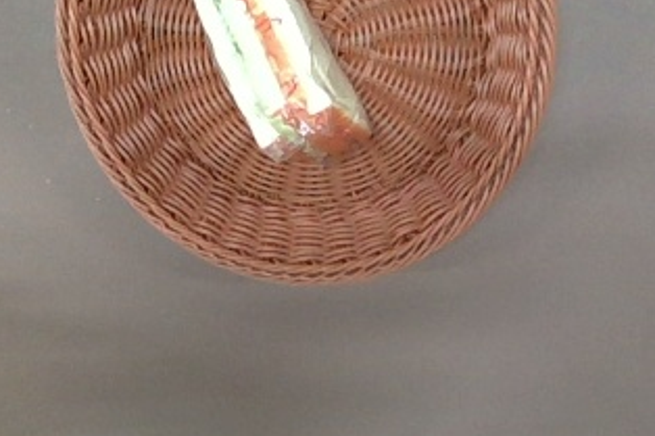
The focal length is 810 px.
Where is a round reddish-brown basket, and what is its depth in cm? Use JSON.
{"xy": [416, 163], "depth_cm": 53.8}
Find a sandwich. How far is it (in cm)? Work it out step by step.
Position in the image: (274, 38)
Opposite edges: (219, 71), (310, 19)
Span in the image = √((310 - 219)² + (71 - 19)²) = 105 px
Physical span ≈ 5.6 cm
Depth = focal length · physical span / span in the image = 810 · 5.6 / 105 = 43.2 cm
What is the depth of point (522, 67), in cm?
47.6
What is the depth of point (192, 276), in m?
0.593
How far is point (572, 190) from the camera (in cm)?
55.4
